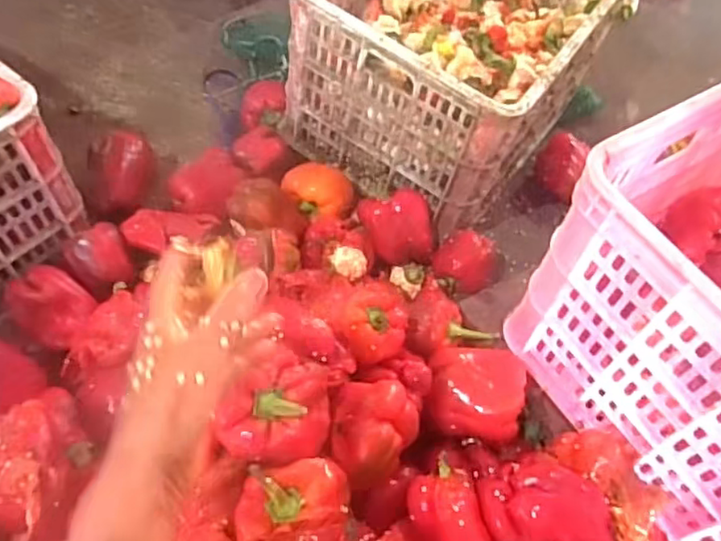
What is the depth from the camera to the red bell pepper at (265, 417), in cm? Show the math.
Edges: (216, 415), (331, 416)
Physical size parallel to the image plane ≈ 10.3 cm
Size in pixels = √((331 - 216)² + (416 - 415)²) = 115 px
Focal length ≈ 620 px
Distance = focal length × physical size / size in pixels = 620 × 10.3 / 115 = 55.5 cm
